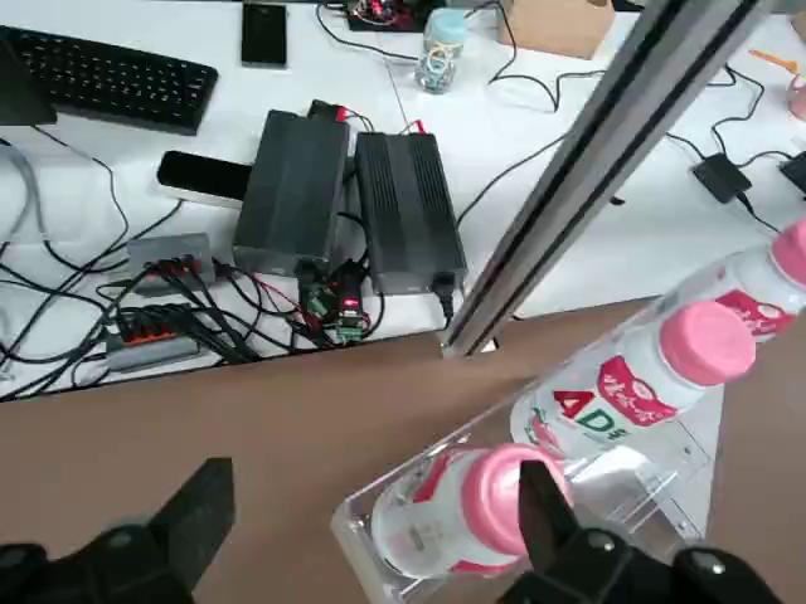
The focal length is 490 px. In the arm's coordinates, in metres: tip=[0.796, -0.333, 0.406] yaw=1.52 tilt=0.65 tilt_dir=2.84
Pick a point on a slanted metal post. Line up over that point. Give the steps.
Slanted metal post: at (593, 151)
Spot straight below the gripper: (330, 541)
Error right in the image ~ 0.138 m
Error up in the image ~ 0.213 m
Image right, in the arm's axes = (cos(yaw), sin(yaw)) = (cos(1.52), sin(1.52)) = (0.051, 0.999)
Image up, in the arm's axes = (-sin(yaw), cos(yaw)) = (-0.999, 0.051)
Move = error right * image right + error up * image up = 0.138 * (0.051, 0.999) + 0.213 * (-0.999, 0.051) = (-0.206, 0.149) m
Target = tip + move = (0.796, -0.333) + (-0.206, 0.149) = (0.590, -0.184) m
Distance to move = sqrt((-0.206)**2 + 0.149**2) = 0.254 m
Lined up to begin with (within 0.02 m)? 0.254 >= 0.02, so no
